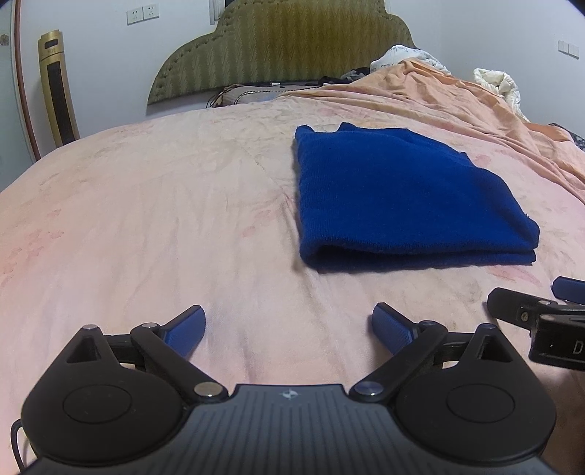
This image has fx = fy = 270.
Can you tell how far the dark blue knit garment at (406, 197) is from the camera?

Depth: 19.8 centimetres.

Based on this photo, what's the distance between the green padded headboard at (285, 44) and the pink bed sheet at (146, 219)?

That's roughly 146.4 centimetres.

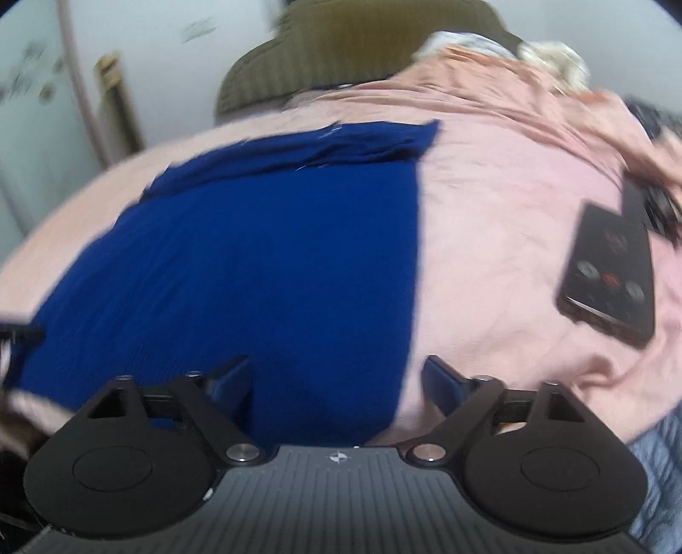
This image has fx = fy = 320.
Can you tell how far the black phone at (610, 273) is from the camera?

Depth: 15.9 centimetres.

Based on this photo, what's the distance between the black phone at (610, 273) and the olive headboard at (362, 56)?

That's roughly 168.3 centimetres.

